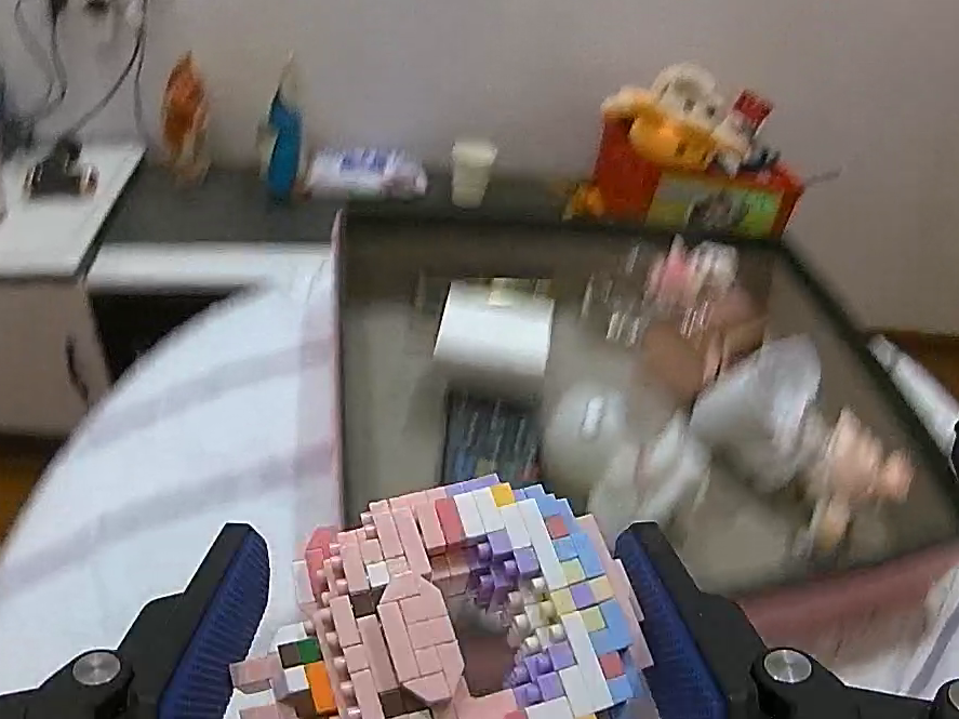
If the photo were a map with north at the top, would the white charger block at 490,346 be north of the block toy?
Yes.
Which fits the blank to make this false, farther from or closer to: 'the block toy is ___ the camera than the white charger block at 490,346'?
Farther from.
